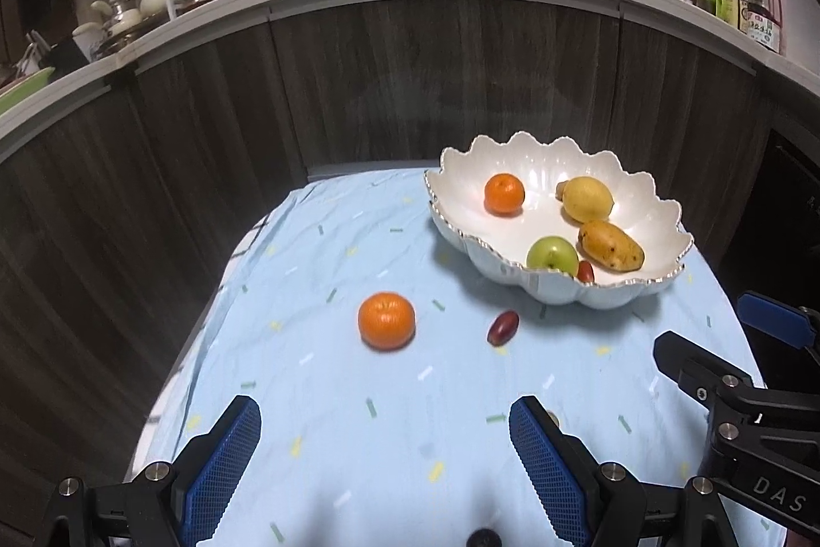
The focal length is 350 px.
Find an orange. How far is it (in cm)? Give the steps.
Position in the image: (386, 320)
Edges: (383, 291), (388, 351)
Apparent size = sqrt((388 - 383)^2 + (351 - 291)^2) = 60 px
Physical size ≈ 4.7 cm
Depth = focal length * physical size / apparent size = 350 * 4.7 / 60 = 27.4 cm
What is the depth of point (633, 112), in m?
0.443
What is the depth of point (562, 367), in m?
0.249
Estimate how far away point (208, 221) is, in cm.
78.6
